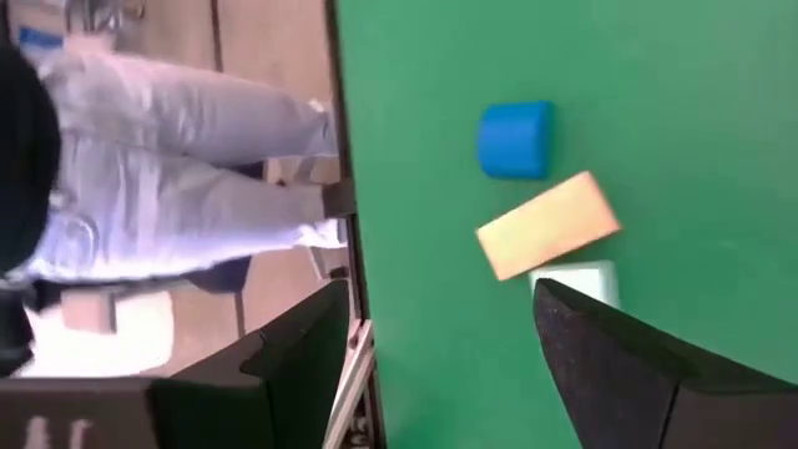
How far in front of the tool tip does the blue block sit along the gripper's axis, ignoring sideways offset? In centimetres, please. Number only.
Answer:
10.4
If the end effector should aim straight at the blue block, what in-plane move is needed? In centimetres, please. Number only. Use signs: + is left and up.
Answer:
(-4.6, +2.7)
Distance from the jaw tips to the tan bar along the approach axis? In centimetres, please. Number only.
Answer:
9.0
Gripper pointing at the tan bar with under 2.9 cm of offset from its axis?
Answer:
Nope.
